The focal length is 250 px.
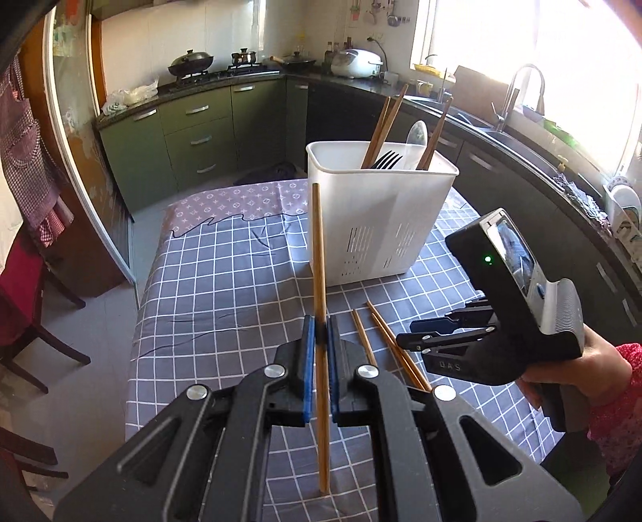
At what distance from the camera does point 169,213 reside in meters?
0.395

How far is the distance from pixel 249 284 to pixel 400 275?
0.197 metres

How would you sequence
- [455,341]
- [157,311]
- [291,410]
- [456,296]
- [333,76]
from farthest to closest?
[333,76], [456,296], [157,311], [455,341], [291,410]

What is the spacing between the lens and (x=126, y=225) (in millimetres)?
1263

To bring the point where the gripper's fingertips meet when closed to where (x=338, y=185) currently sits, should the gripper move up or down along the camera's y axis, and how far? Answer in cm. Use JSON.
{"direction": "up", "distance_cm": 9.5}

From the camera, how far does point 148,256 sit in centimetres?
121.7

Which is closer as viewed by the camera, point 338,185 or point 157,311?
point 338,185

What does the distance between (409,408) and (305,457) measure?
178mm

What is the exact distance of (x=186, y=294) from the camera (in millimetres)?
280

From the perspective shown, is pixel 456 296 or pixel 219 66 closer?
pixel 456 296

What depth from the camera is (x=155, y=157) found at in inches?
47.85

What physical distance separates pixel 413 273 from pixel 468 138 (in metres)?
0.682

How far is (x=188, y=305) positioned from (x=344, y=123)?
1.223 m

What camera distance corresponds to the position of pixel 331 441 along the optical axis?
0.603ft

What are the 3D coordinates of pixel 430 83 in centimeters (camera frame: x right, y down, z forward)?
(66.9, -107.5, 107.4)

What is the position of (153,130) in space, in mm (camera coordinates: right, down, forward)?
(-1004, -803, 1088)

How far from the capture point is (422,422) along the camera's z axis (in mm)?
64

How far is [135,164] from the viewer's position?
3.781ft

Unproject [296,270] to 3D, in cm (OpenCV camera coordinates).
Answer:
(-2.9, 1.0, 31.4)

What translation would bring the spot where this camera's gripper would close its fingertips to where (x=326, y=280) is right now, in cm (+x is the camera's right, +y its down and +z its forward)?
(0.9, -1.4, 15.7)

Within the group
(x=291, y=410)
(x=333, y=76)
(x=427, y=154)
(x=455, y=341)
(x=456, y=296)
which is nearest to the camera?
(x=291, y=410)

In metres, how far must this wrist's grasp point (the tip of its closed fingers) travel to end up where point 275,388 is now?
0.059

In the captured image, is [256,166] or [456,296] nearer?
[456,296]

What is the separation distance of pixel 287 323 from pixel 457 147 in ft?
2.795

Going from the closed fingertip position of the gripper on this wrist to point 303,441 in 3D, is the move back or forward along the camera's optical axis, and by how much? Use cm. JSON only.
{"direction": "forward", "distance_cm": 5.3}

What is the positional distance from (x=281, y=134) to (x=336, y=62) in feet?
2.262

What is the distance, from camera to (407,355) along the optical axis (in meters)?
0.241
